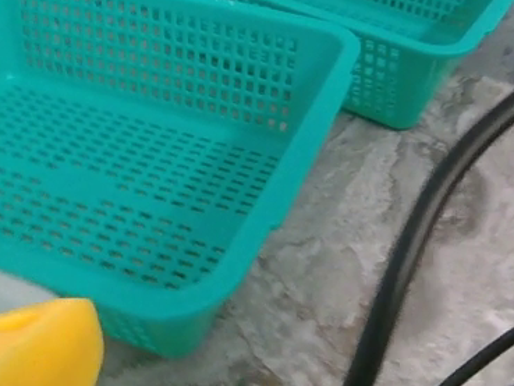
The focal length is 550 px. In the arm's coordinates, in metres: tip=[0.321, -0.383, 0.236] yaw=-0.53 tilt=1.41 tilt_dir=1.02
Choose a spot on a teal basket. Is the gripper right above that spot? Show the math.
Teal basket: at (106, 138)
Spot straight below the gripper: below the image
Gap right in the image ~ -0.165 m
Gap up in the image ~ 0.296 m
Image right, in the arm's axes = (cos(yaw), sin(yaw)) = (cos(-0.53), sin(-0.53)) = (0.863, -0.506)
Image up, in the arm's axes = (-sin(yaw), cos(yaw)) = (0.506, 0.863)
Move = gap right * image right + gap up * image up = -0.165 * (0.863, -0.506) + 0.296 * (0.506, 0.863) = (0.007, 0.339) m
Goal = tip + move = (0.321, -0.383) + (0.007, 0.339) = (0.328, -0.044) m
Length of the move = sqrt(0.007**2 + 0.339**2) = 0.339 m
Lined up (within 0.02 m)? 0.339 >= 0.02, so no
